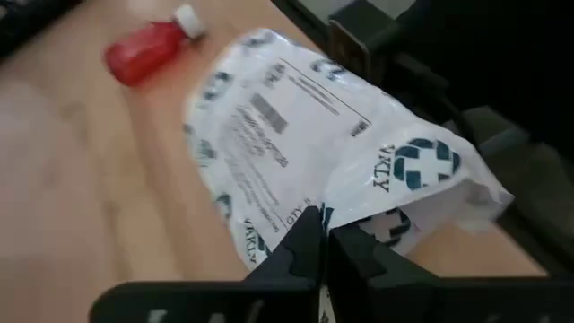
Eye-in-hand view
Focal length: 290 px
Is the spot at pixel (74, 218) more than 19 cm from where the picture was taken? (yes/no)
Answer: yes
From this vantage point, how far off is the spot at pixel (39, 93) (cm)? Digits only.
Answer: 36.9
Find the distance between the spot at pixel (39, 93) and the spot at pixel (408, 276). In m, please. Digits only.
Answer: 0.478
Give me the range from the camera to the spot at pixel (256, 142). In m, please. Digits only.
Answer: 0.154
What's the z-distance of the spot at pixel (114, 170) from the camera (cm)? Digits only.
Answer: 26.6
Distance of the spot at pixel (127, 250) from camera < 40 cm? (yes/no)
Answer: yes
